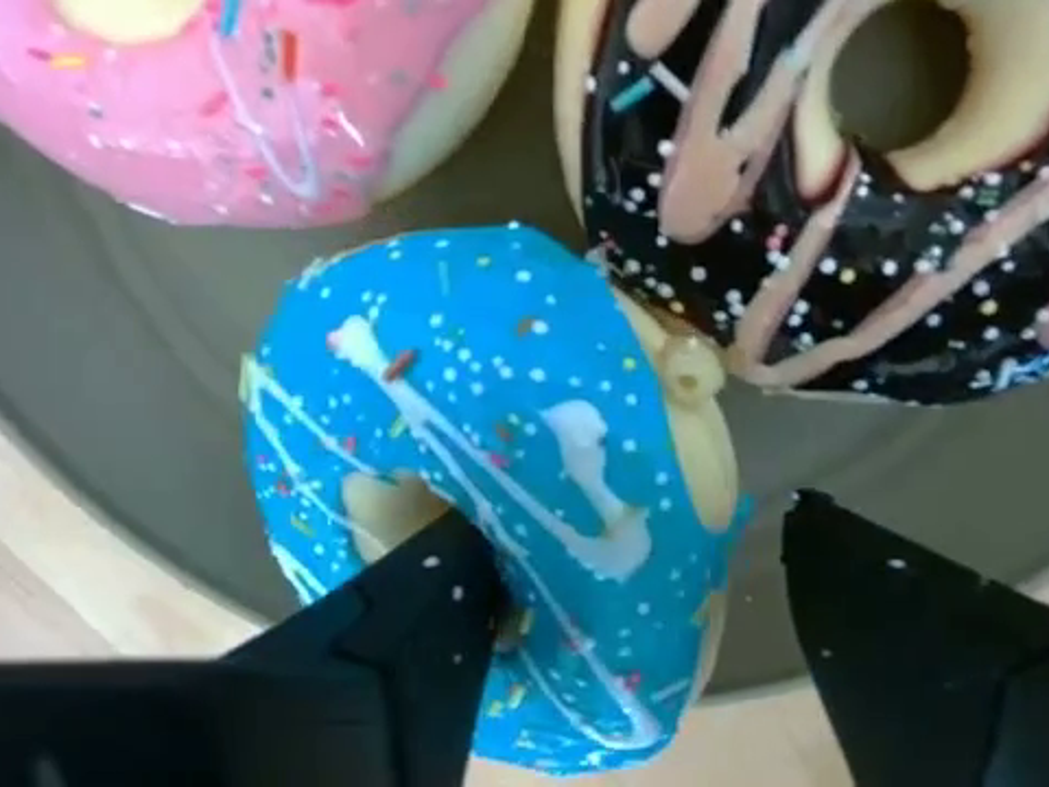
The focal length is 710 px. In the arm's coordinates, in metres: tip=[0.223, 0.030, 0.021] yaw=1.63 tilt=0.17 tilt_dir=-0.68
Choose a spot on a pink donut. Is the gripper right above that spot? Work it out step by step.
Pink donut: pixel (221, 88)
Spot straight below the gripper: (642, 515)
Error right in the image ~ -0.049 m
Error up in the image ~ 0.061 m
Image right, in the arm's axes = (cos(yaw), sin(yaw)) = (cos(1.63), sin(1.63)) = (-0.059, 0.998)
Image up, in the arm's axes = (-sin(yaw), cos(yaw)) = (-0.998, -0.059)
Move = error right * image right + error up * image up = -0.049 * (-0.059, 0.998) + 0.061 * (-0.998, -0.059) = (-0.058, -0.053) m
Goal = tip + move = (0.223, 0.030) + (-0.058, -0.053) = (0.165, -0.023) m
Distance to move = sqrt((-0.058)**2 + (-0.053)**2) = 0.079 m
Lined up (within 0.02 m)? 0.079 >= 0.02, so no
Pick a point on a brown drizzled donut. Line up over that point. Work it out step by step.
Brown drizzled donut: pixel (899, 197)
Spot straight below the gripper: (642, 515)
Error right in the image ~ 0.029 m
Error up in the image ~ 0.048 m
Image right, in the arm's axes = (cos(yaw), sin(yaw)) = (cos(1.63), sin(1.63)) = (-0.059, 0.998)
Image up, in the arm's axes = (-sin(yaw), cos(yaw)) = (-0.998, -0.059)
Move = error right * image right + error up * image up = 0.029 * (-0.059, 0.998) + 0.048 * (-0.998, -0.059) = (-0.050, 0.026) m
Goal = tip + move = (0.223, 0.030) + (-0.050, 0.026) = (0.173, 0.056) m
Distance to move = sqrt((-0.050)**2 + 0.026**2) = 0.056 m
Lined up to begin with (within 0.02 m)? 0.056 >= 0.02, so no
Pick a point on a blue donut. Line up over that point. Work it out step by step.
Blue donut: pixel (486, 473)
Spot straight below the gripper: (642, 515)
Error right in the image ~ -0.020 m
Error up in the image ~ 0.017 m
Image right, in the arm's axes = (cos(yaw), sin(yaw)) = (cos(1.63), sin(1.63)) = (-0.059, 0.998)
Image up, in the arm's axes = (-sin(yaw), cos(yaw)) = (-0.998, -0.059)
Move = error right * image right + error up * image up = -0.020 * (-0.059, 0.998) + 0.017 * (-0.998, -0.059) = (-0.016, -0.021) m
Goal = tip + move = (0.223, 0.030) + (-0.016, -0.021) = (0.207, 0.009) m
Distance to move = sqrt((-0.016)**2 + (-0.021)**2) = 0.026 m
Lined up to begin with (within 0.02 m)? 0.026 >= 0.02, so no
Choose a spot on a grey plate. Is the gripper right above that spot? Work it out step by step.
Grey plate: pixel (66, 438)
Spot straight below the gripper: (642, 515)
Error right in the image ~ -0.101 m
Error up in the image ~ 0.004 m
Image right, in the arm's axes = (cos(yaw), sin(yaw)) = (cos(1.63), sin(1.63)) = (-0.059, 0.998)
Image up, in the arm's axes = (-sin(yaw), cos(yaw)) = (-0.998, -0.059)
Move = error right * image right + error up * image up = -0.101 * (-0.059, 0.998) + 0.004 * (-0.998, -0.059) = (0.002, -0.101) m
Goal = tip + move = (0.223, 0.030) + (0.002, -0.101) = (0.225, -0.071) m
Distance to move = sqrt(0.002**2 + (-0.101)**2) = 0.101 m
Lined up (within 0.02 m)? 0.101 >= 0.02, so no
